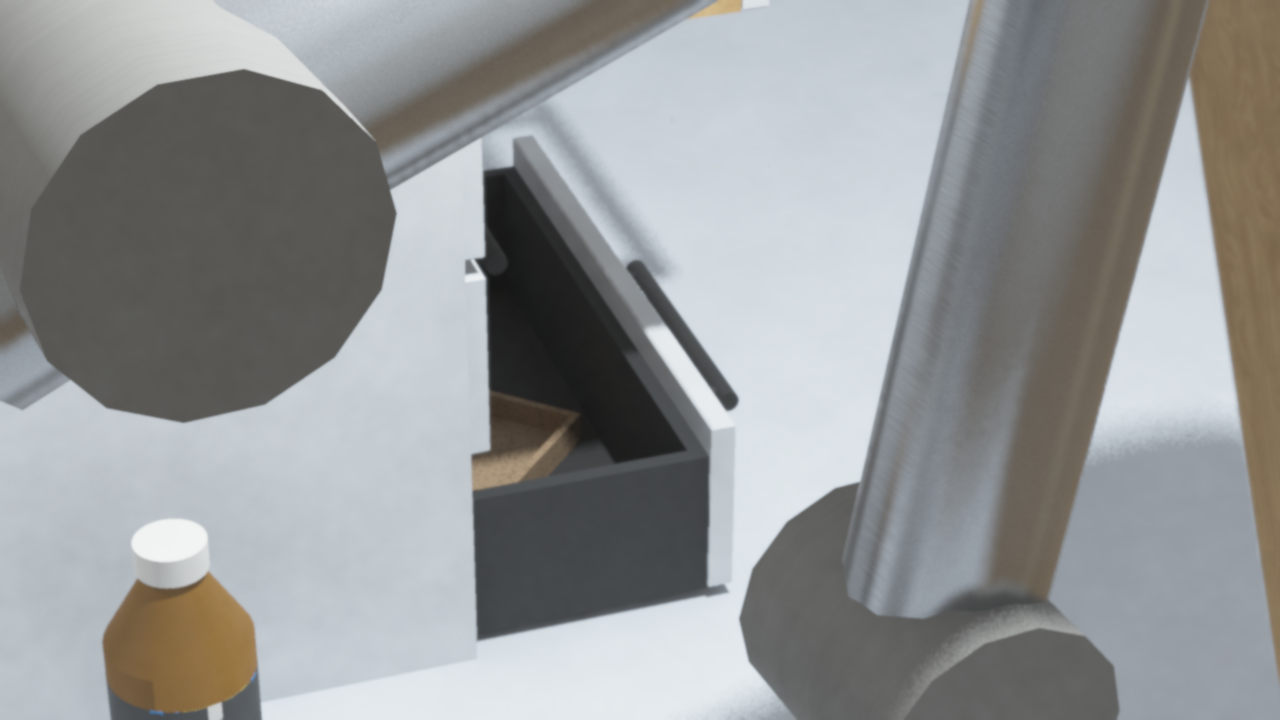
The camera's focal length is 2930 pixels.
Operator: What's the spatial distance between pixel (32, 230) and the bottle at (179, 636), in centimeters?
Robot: 42.2 cm.
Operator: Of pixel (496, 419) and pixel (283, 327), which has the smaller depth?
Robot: Pixel (283, 327).
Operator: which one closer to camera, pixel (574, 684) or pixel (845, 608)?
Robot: Pixel (845, 608).
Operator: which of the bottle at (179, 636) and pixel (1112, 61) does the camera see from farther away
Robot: The bottle at (179, 636).
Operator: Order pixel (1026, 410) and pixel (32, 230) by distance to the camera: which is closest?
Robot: Pixel (32, 230).
